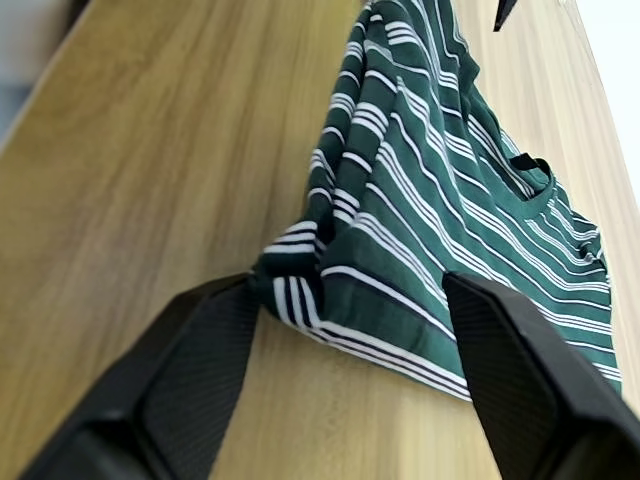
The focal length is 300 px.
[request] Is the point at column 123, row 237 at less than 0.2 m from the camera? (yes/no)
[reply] Yes
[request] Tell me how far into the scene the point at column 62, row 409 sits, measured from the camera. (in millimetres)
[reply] About 86 mm
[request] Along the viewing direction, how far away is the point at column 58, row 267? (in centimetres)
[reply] About 9.1 cm
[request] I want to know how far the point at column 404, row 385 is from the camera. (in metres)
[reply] About 0.154 m
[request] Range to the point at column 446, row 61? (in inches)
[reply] About 8.9 in
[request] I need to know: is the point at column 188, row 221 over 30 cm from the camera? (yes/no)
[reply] No
